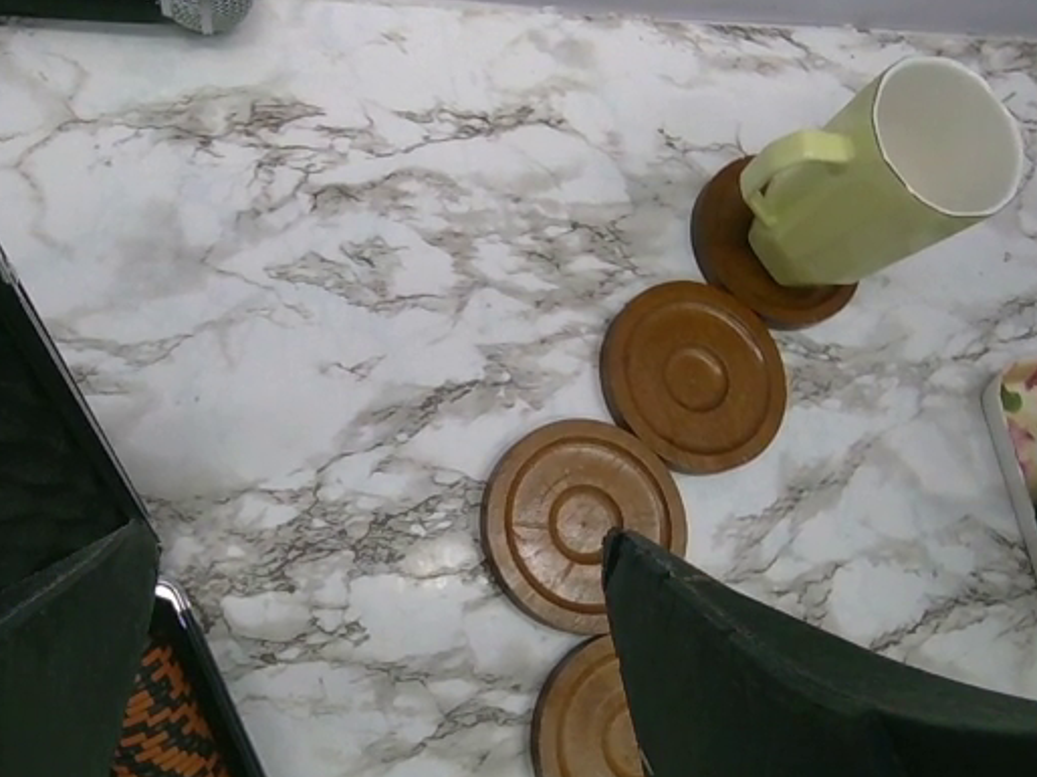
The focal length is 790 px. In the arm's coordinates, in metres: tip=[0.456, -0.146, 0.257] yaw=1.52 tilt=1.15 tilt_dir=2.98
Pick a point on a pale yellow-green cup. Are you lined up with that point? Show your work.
Pale yellow-green cup: pixel (923, 156)
Spot straight below the gripper: (283, 619)
Error right in the image ≈ 0.281 m
Error up in the image ≈ 0.209 m
Image right, in the arm's axes = (cos(yaw), sin(yaw)) = (cos(1.52), sin(1.52)) = (0.051, 0.999)
Image up, in the arm's axes = (-sin(yaw), cos(yaw)) = (-0.999, 0.051)
Move = error right × image right + error up × image up = 0.281 × (0.051, 0.999) + 0.209 × (-0.999, 0.051) = (-0.194, 0.291) m
Target = tip + move = (0.456, -0.146) + (-0.194, 0.291) = (0.262, 0.145) m
Distance to move = √((-0.194)² + 0.291²) = 0.350 m
Lined up (within 0.02 m)? 0.350 ≥ 0.02, so no
